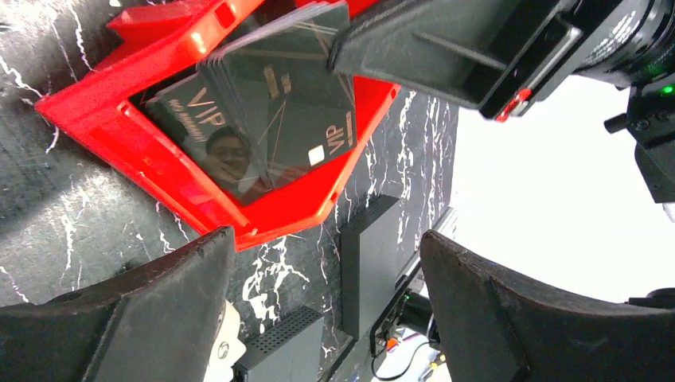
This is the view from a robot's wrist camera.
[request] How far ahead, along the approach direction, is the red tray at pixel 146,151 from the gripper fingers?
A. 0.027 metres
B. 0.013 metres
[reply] A.
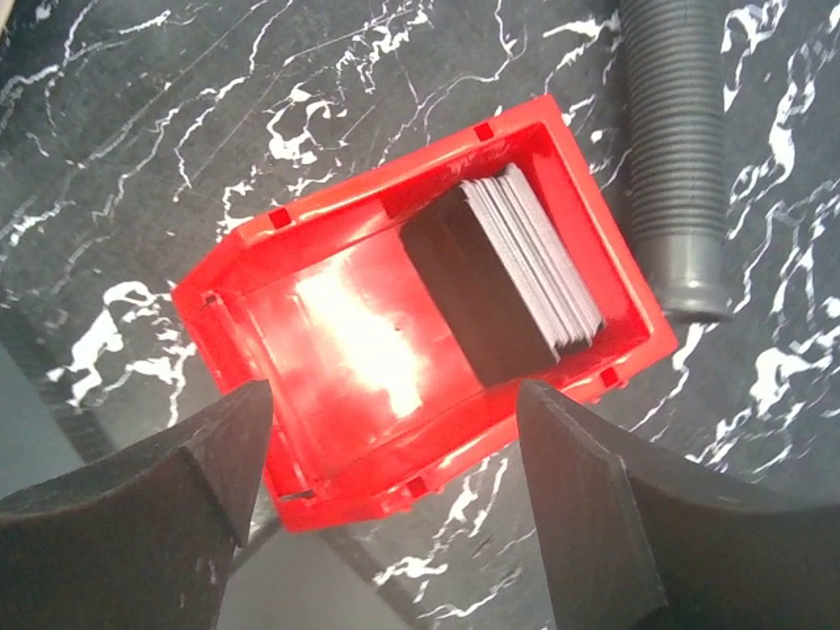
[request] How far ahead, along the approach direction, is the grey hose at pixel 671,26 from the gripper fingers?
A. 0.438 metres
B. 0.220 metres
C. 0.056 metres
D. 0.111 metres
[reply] B.
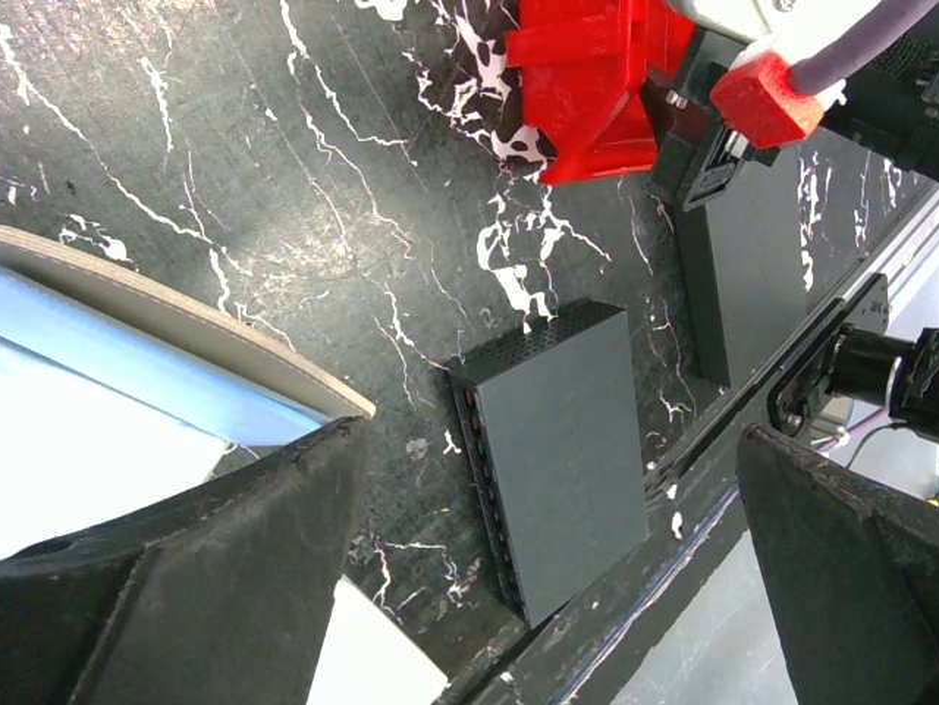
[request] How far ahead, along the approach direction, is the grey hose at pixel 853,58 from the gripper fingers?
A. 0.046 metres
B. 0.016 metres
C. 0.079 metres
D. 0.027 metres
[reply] A.
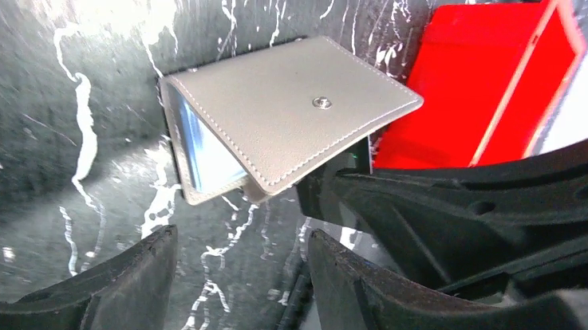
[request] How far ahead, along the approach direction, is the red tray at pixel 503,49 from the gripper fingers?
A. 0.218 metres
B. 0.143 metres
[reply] B.
